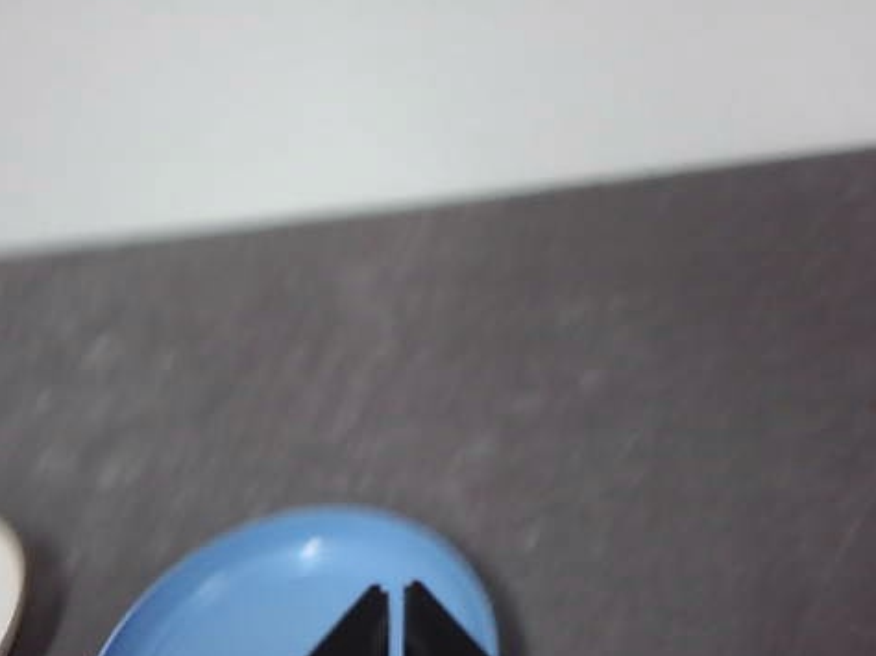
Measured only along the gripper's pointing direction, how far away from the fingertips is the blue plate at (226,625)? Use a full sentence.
Along the tool axis, the blue plate at (226,625) sits beyond the tool tip by 262 mm.
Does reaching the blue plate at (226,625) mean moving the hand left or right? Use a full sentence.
From the hand's current position, the blue plate at (226,625) is to the left.
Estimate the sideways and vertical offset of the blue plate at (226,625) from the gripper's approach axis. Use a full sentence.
To center the blue plate at (226,625) on the tool axis, the gripper moves 87 mm left and 190 mm down.
